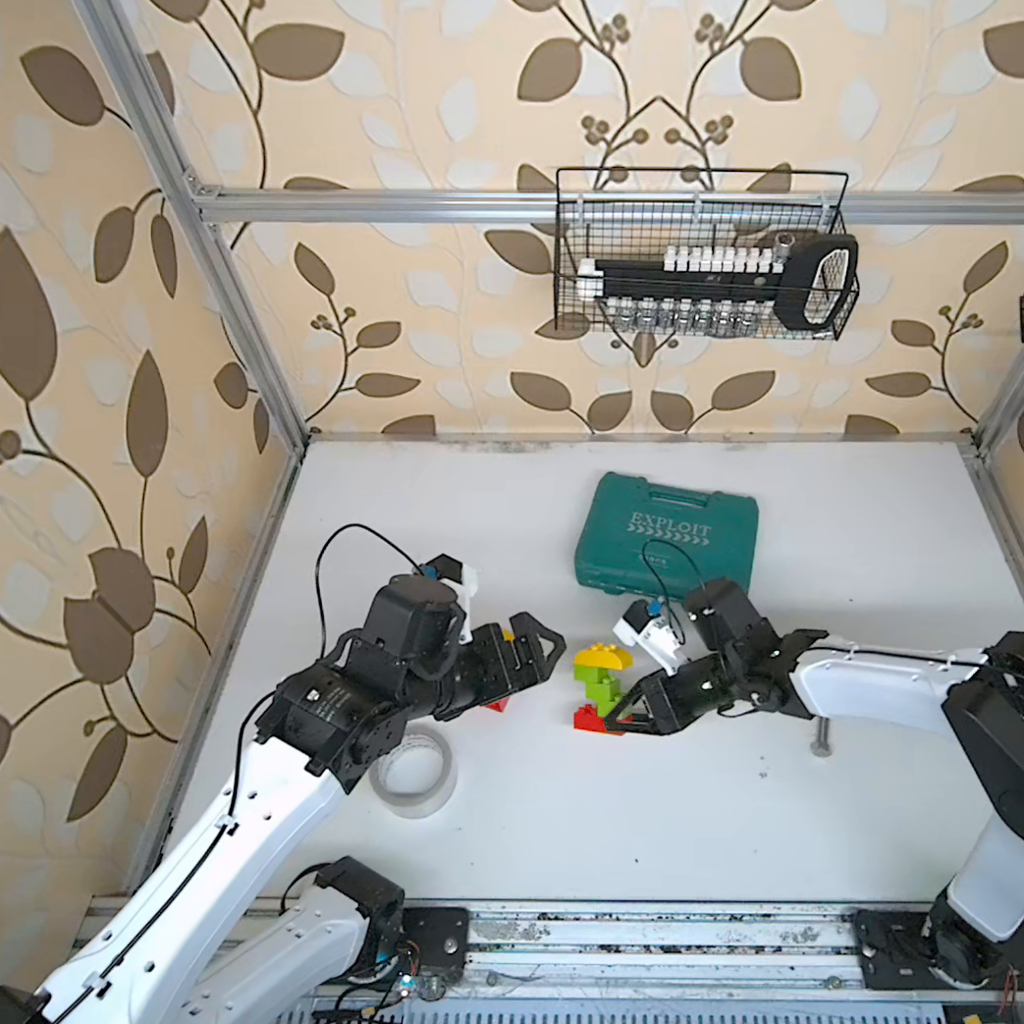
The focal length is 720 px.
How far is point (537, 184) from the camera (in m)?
0.922
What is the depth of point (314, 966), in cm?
58.9
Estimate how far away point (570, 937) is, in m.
0.770
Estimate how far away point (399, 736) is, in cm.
54.8
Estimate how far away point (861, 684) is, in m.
0.595
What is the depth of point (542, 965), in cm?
74.8
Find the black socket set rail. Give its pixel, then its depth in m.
(807, 280), 0.846 m
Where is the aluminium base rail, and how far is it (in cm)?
(526, 953), 76.6 cm
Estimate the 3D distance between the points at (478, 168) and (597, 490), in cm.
46.8
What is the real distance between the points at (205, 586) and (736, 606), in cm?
73.6
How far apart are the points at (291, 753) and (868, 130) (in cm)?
90.7
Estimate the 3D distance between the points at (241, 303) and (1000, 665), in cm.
104.3
